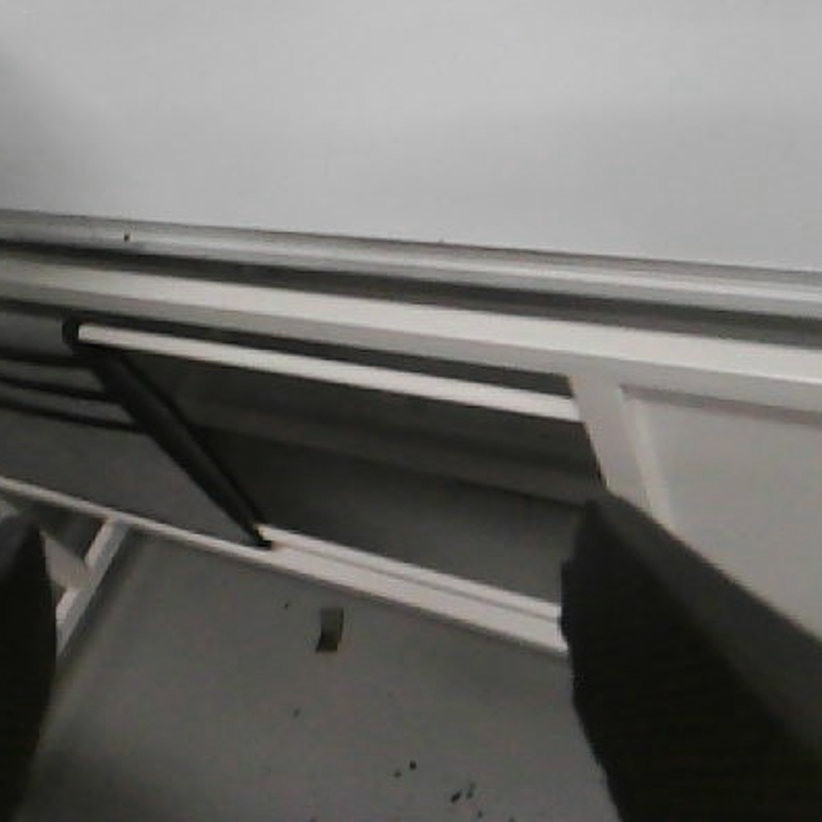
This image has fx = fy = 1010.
From the wrist cam's viewpoint, getting the tool on the board located at (429, 15) means going up.
The horizontal offset in the image from the tool tip to the board located at (429, 15) is 3 centimeters right.
Only counting the approach direction, the board located at (429, 15) is forward of the fingertip plane by 19 centimeters.
